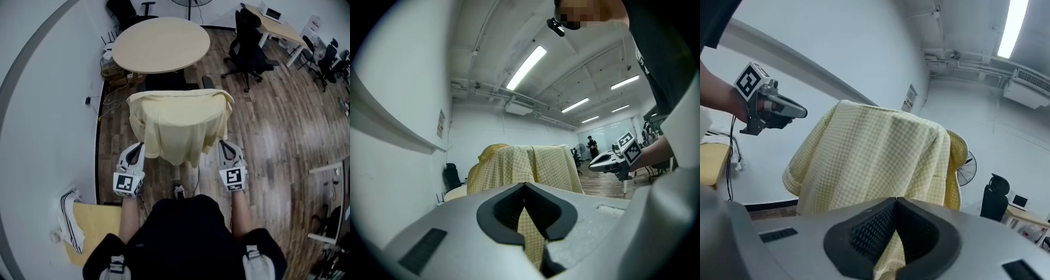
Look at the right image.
Input: i need the depth for the shirt at [877, 161]
Use metres.
Output: 0.17
Input: Which of the spot at pixel [991, 129] and the spot at pixel [961, 72] is at the front, depth-wise?
Output: spot at pixel [991, 129]
Input: is the spot at pixel [807, 147] nearer to camera compared to the spot at pixel [978, 114]
(Y/N)
Output: Y.
Input: Quick one: depth of the spot at pixel [906, 111] in metres?
Output: 2.17
Input: please estimate depth for the spot at pixel [825, 106]
Use metres.
Output: 1.20
Input: What distance separates the spot at pixel [969, 96] from the camera in metres?
Output: 1.98
Input: How far off is the spot at pixel [969, 96] from the shirt at [877, 161] in metres?
Output: 3.02
Input: Let me check the distance from the spot at pixel [825, 106] to the spot at pixel [906, 111]. Use metres.
Output: 1.52
